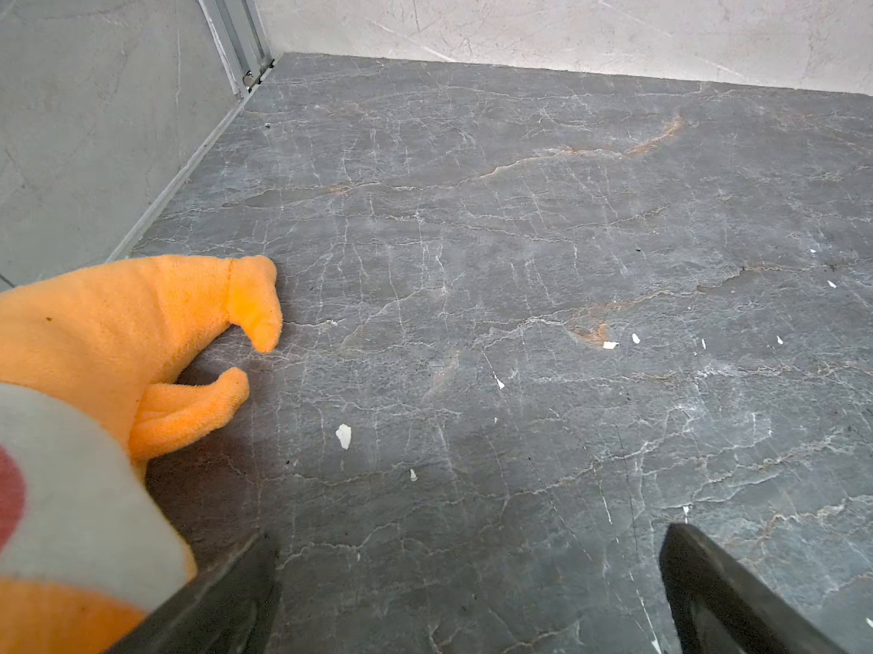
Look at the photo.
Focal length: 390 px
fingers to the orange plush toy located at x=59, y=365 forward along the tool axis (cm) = 4.1
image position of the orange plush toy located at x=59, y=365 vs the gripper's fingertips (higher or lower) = higher
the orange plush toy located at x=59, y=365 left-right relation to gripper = left
